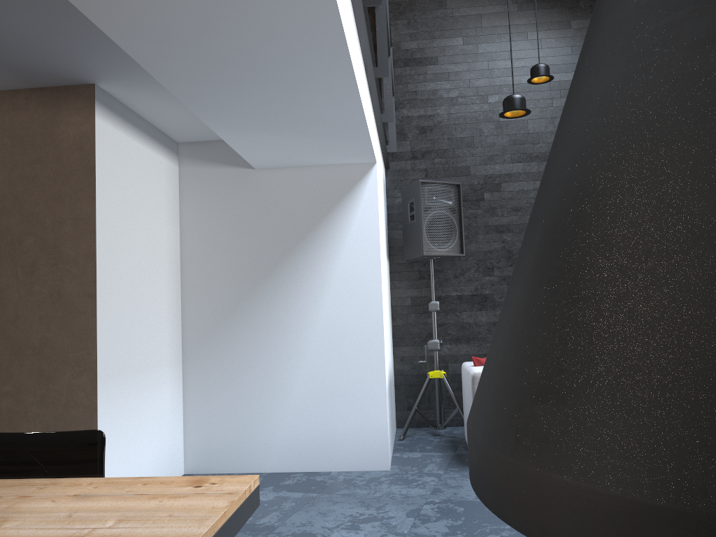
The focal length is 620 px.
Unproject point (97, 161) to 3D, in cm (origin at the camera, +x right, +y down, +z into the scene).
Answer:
(-147, -60, 350)

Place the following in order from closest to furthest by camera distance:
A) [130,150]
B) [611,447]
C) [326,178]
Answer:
[611,447], [130,150], [326,178]

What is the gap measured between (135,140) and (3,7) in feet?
4.61

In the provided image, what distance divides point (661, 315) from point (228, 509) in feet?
3.35

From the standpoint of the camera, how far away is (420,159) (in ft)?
20.4

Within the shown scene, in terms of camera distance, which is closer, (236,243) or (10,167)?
(10,167)

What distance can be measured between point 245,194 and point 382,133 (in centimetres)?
122

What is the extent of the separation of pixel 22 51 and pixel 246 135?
1246mm

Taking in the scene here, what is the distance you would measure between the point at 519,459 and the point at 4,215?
3.56m

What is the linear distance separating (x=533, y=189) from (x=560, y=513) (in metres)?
5.70

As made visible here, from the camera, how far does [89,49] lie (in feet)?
10.1

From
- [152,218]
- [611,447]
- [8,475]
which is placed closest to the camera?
[611,447]

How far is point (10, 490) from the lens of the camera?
1541 millimetres

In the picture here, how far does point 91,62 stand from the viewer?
3.24 m

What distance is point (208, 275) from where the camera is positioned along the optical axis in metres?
4.66

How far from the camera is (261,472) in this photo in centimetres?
452

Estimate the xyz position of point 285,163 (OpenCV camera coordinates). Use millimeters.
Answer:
(-528, -759, 4528)

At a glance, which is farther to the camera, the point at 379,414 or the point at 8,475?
the point at 379,414

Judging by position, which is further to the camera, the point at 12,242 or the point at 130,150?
the point at 130,150

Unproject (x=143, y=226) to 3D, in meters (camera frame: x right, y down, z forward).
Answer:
(-1.41, -0.26, 4.07)

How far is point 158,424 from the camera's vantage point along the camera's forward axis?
164 inches

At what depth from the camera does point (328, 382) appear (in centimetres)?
452

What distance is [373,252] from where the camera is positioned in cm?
456
